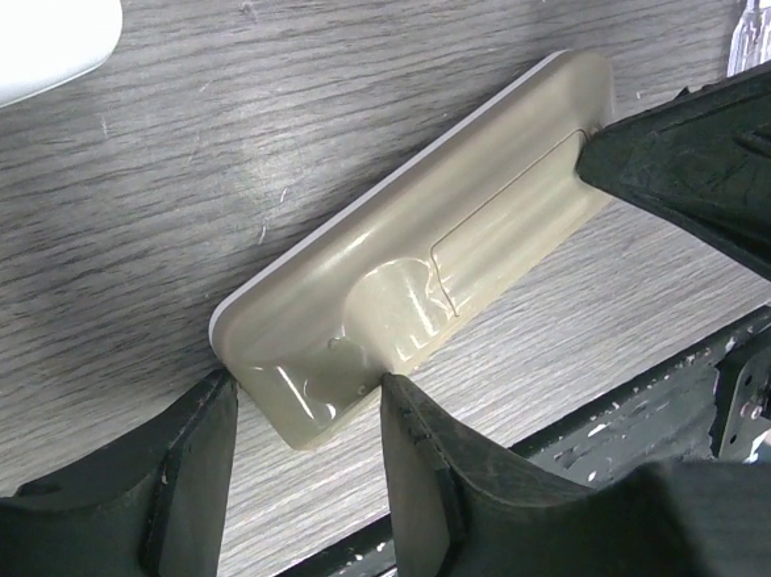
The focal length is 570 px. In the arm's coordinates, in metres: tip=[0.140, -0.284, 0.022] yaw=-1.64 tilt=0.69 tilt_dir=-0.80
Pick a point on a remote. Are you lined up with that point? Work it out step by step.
Remote: pixel (417, 263)
Spot straight below the gripper: (303, 386)
Error right in the image ≈ 0.028 m
Error up in the image ≈ 0.032 m
Image right, in the arm's axes = (cos(yaw), sin(yaw)) = (cos(-1.64), sin(-1.64)) = (-0.069, -0.998)
Image up, in the arm's axes = (-sin(yaw), cos(yaw)) = (0.998, -0.069)
Move = error right · image right + error up · image up = 0.028 · (-0.069, -0.998) + 0.032 · (0.998, -0.069) = (0.030, -0.030) m
New position = tip + move = (0.140, -0.284) + (0.030, -0.030) = (0.170, -0.314) m
Length of the move = √(0.030² + (-0.030)²) = 0.042 m
Lined up (within 0.02 m)? 0.042 ≥ 0.02, so no
